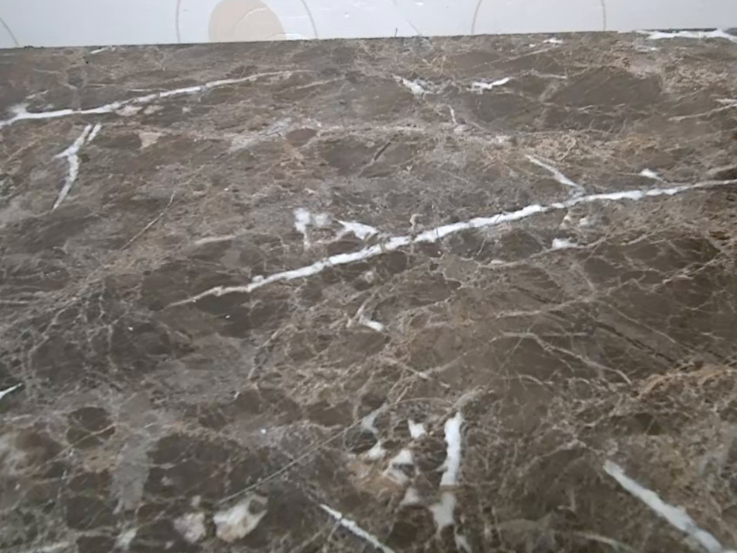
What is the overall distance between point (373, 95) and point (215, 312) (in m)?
0.168

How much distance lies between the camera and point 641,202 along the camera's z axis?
245 mm

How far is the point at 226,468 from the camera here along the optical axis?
18.7cm

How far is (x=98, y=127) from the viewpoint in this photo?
0.337 m

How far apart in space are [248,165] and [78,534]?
0.181 metres

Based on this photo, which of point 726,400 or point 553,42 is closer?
point 726,400

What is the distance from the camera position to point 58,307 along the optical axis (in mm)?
248

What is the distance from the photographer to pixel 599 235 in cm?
23.4

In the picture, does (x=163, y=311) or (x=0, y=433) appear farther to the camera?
(x=163, y=311)

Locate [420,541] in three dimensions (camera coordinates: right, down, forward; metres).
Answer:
(0.017, 0.079, 0.160)

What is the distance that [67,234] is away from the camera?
0.278 meters

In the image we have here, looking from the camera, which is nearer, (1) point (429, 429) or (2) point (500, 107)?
(1) point (429, 429)

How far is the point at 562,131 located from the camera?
0.949ft

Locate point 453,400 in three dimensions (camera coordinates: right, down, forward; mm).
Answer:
(32, 43, 190)

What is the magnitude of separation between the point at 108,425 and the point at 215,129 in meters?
0.177

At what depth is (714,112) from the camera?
0.935ft

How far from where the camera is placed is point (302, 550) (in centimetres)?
16.5

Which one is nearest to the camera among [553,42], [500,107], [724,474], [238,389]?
[724,474]

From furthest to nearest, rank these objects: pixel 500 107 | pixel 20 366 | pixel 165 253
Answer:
pixel 500 107 > pixel 165 253 > pixel 20 366

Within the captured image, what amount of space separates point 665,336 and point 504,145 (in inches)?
5.39

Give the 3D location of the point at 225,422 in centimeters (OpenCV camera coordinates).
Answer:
(-5.0, 5.1, 19.9)

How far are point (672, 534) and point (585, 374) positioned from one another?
0.059 metres

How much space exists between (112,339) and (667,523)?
219mm
